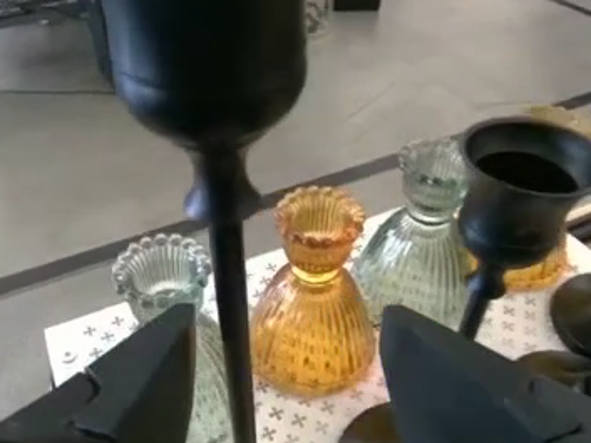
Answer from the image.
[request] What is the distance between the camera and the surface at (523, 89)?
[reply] 2182 mm
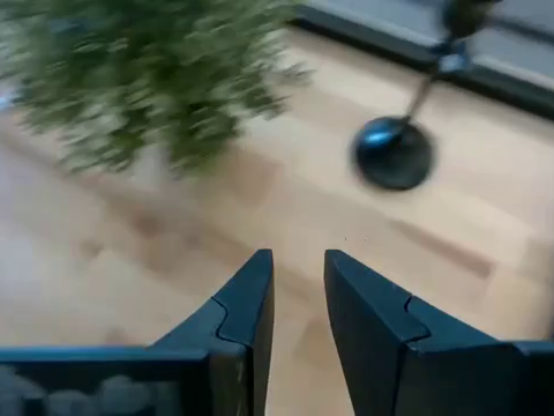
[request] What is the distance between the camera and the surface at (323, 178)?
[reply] 316 mm
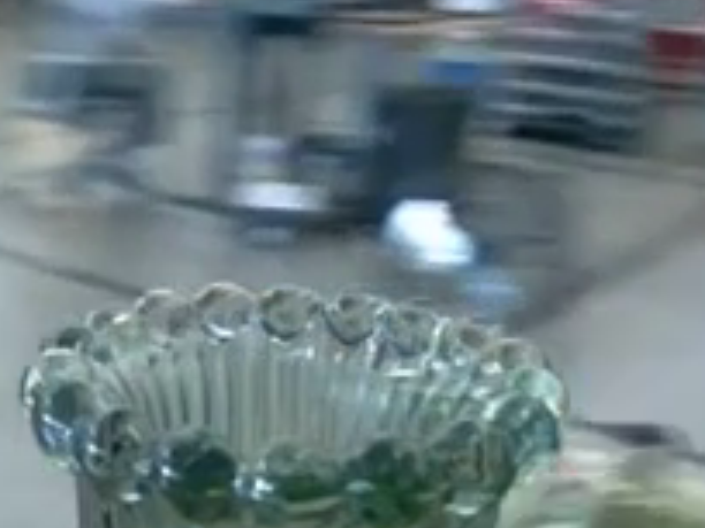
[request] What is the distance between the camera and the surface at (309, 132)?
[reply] 4714 mm
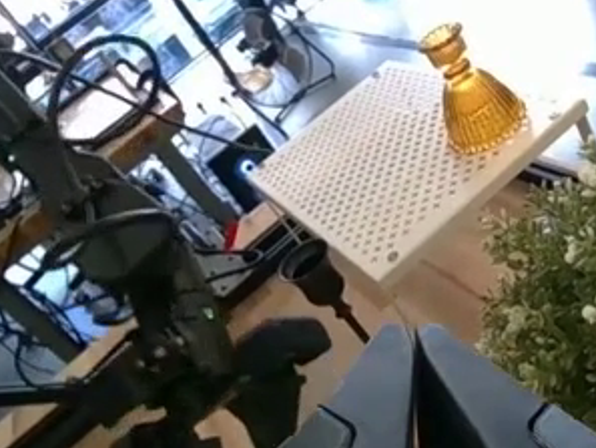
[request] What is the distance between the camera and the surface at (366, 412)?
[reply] 72 mm
